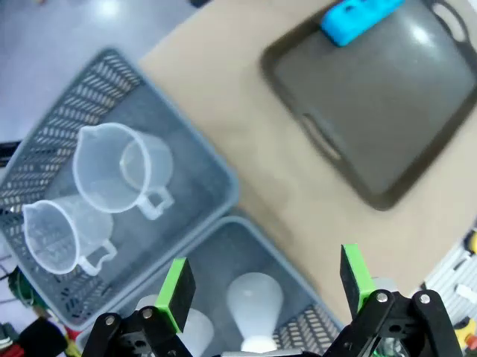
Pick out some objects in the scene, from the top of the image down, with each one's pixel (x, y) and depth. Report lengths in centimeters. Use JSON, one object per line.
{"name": "blue plastic object", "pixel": [348, 19], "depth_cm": 30.0}
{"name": "dark gray tray", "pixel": [381, 106], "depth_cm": 36.5}
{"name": "clear plastic measuring cup", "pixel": [118, 168], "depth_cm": 37.3}
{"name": "gray plastic basket", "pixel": [203, 188], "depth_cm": 37.8}
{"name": "clear plastic measuring cup", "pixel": [60, 233], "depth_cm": 32.8}
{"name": "gray plastic basket", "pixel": [233, 247], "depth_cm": 38.6}
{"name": "gray plastic basket", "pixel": [314, 330], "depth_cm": 33.5}

